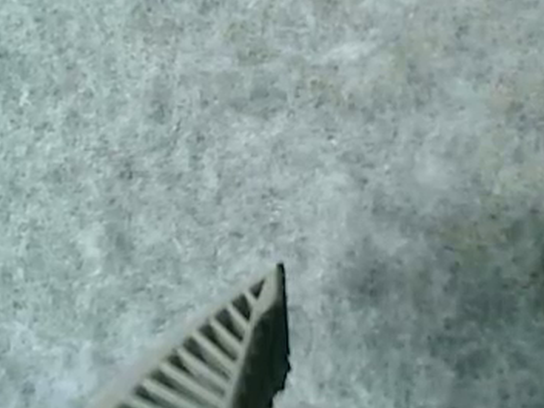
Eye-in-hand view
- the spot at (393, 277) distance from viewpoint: 7 centimeters
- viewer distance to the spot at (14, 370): 9 centimeters
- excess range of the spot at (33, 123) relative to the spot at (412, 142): 2 centimeters
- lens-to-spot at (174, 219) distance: 9 centimeters
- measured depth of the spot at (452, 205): 7 centimeters
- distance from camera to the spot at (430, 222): 7 centimeters
